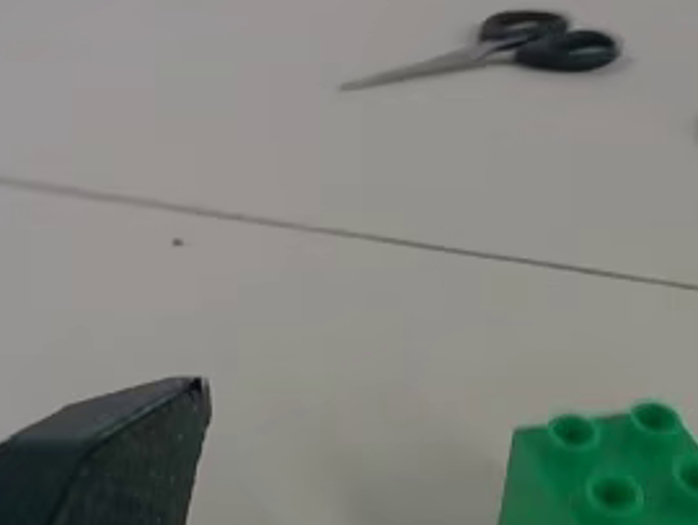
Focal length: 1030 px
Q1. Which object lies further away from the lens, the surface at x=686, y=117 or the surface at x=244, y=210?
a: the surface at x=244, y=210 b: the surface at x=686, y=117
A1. b: the surface at x=686, y=117

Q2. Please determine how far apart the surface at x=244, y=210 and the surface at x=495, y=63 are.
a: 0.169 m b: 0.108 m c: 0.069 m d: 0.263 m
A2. a: 0.169 m

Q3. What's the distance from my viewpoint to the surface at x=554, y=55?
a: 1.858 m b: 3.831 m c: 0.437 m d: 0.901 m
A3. c: 0.437 m

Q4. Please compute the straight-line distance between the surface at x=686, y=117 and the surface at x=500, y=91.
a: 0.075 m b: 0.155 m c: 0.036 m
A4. a: 0.075 m

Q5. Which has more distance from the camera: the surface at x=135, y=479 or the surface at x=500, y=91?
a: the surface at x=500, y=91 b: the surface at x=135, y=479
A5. a: the surface at x=500, y=91

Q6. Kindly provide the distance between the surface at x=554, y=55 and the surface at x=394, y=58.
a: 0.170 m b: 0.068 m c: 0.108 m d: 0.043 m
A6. b: 0.068 m

